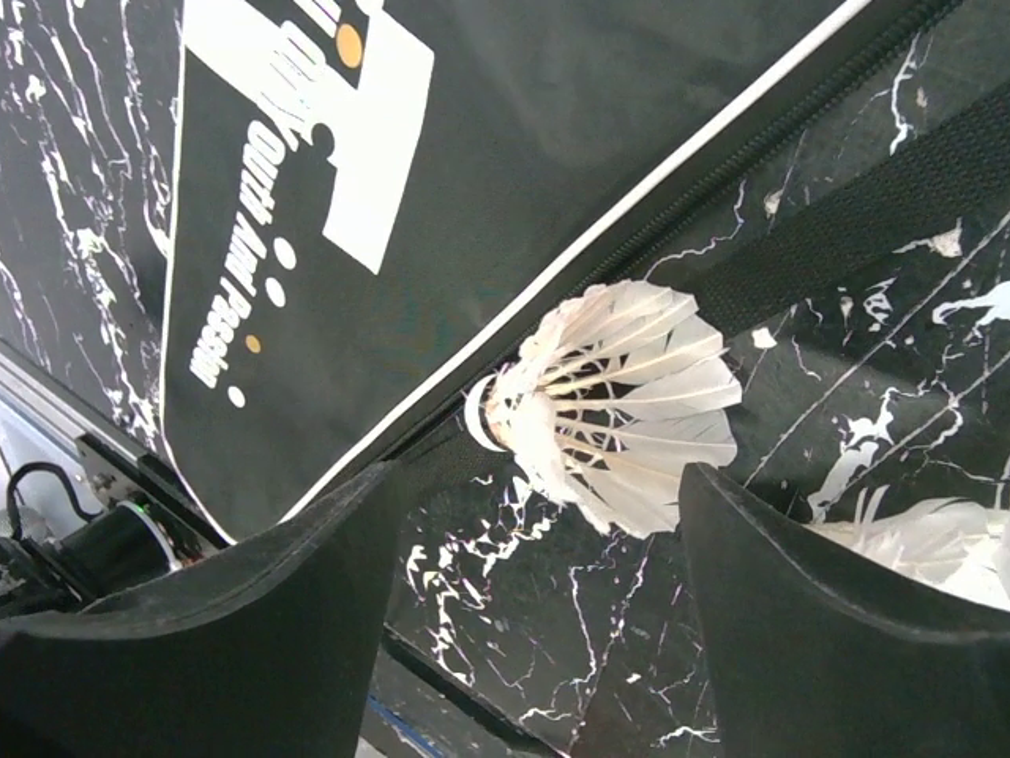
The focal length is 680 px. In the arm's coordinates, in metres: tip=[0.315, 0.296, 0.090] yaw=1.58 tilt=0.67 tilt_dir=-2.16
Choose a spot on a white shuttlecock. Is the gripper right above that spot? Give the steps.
White shuttlecock: pixel (605, 406)
Where the gripper would land: (660, 371)
Offset right in the image ≈ -0.012 m
Offset up in the image ≈ -0.011 m
Image right, in the arm's axes = (cos(yaw), sin(yaw)) = (cos(1.58), sin(1.58)) = (-0.009, 1.000)
Image up, in the arm's axes = (-sin(yaw), cos(yaw)) = (-1.000, -0.009)
Move = offset right × image right + offset up × image up = -0.012 × (-0.009, 1.000) + (-0.011) × (-1.000, -0.009) = (0.011, -0.012) m
Target = tip + move = (0.315, 0.296) + (0.011, -0.012) = (0.326, 0.284) m
Distance to move = √(0.011² + (-0.012)²) = 0.016 m
Lined up (within 0.02 m)? 0.016 < 0.02, so yes
